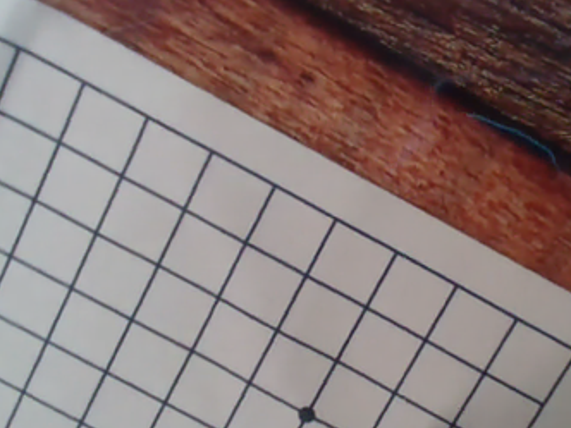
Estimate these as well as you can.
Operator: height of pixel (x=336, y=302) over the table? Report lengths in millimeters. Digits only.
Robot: 0
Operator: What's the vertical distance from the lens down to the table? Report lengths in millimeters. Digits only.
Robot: 261
